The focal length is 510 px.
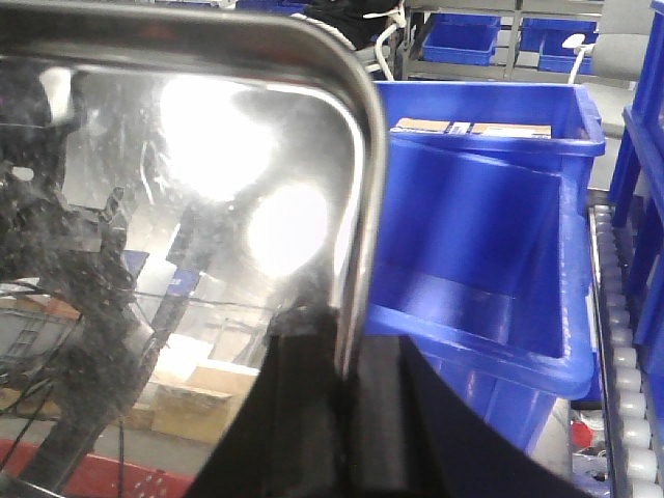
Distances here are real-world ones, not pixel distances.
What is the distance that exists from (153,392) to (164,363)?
0.036 feet

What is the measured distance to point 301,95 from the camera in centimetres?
17.5

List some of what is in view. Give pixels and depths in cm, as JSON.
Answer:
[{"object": "roller conveyor", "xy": [624, 342], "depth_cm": 55.3}]

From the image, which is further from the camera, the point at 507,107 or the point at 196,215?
the point at 507,107

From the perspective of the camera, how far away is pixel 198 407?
0.188 metres

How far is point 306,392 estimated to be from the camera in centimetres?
9.9

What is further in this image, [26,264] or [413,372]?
[26,264]

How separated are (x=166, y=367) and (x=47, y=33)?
0.436 ft

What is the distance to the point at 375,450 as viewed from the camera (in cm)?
8.8

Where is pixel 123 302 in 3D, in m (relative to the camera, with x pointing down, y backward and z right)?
(0.028, -0.204, -0.082)

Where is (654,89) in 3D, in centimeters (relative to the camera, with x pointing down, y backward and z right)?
(-18.8, -67.6, 42.4)

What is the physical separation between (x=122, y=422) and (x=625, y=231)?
27.85 inches

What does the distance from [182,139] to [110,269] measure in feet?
0.198

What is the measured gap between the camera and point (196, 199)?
0.633 feet

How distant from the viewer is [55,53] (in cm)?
20.1

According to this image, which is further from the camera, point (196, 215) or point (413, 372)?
point (196, 215)

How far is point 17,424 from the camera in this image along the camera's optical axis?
0.201 metres

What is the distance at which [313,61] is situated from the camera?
16.6 cm
